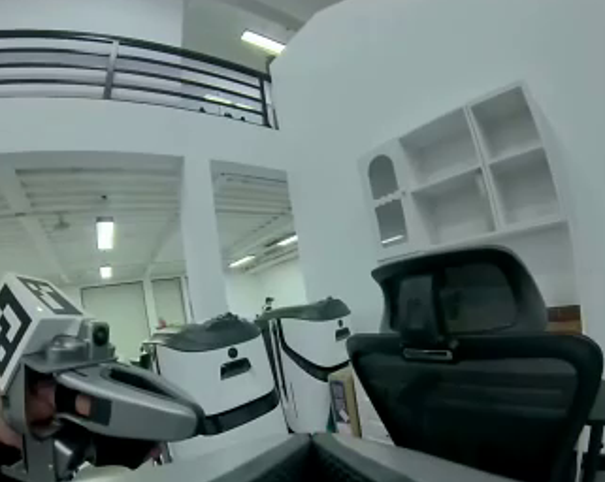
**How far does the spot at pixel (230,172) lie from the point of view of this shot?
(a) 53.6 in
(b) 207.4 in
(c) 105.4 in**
c

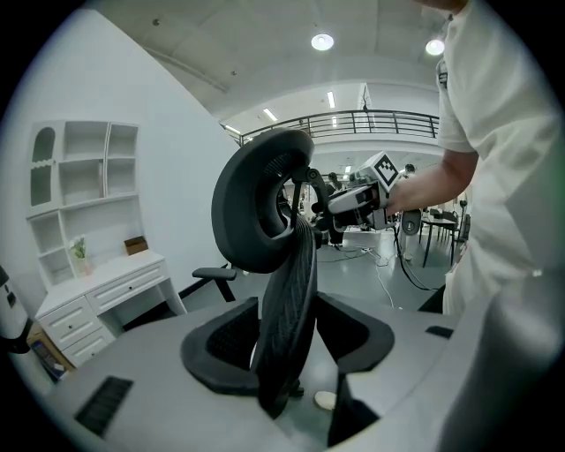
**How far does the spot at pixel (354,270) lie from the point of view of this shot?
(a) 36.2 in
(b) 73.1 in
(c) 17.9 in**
b

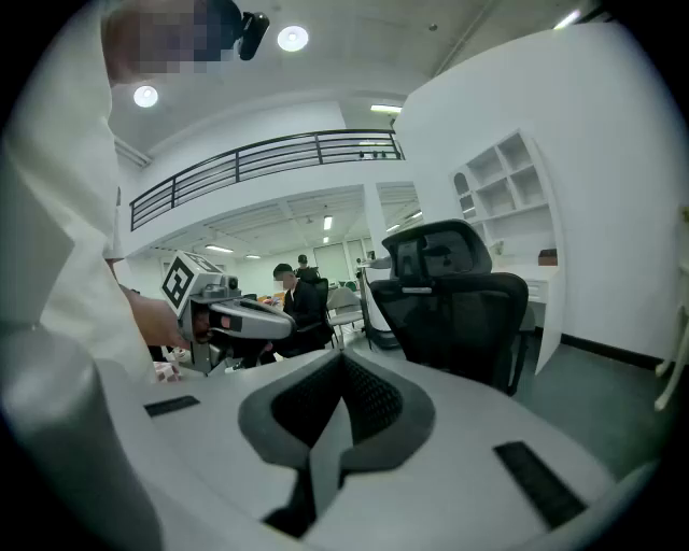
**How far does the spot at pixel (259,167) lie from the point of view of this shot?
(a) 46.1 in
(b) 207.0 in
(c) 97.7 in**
c

